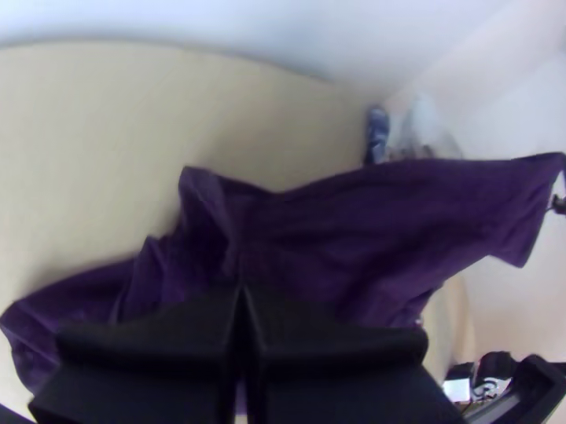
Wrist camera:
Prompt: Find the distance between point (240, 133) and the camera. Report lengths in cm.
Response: 30.3 centimetres

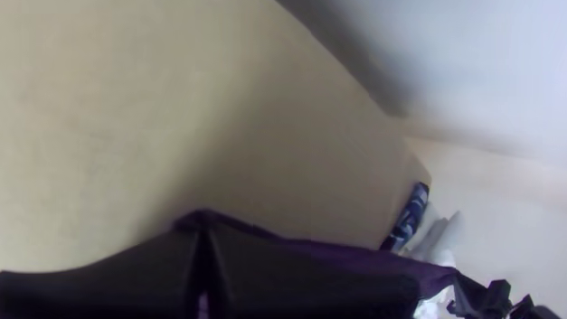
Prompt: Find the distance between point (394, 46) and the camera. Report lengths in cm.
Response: 54.2 centimetres

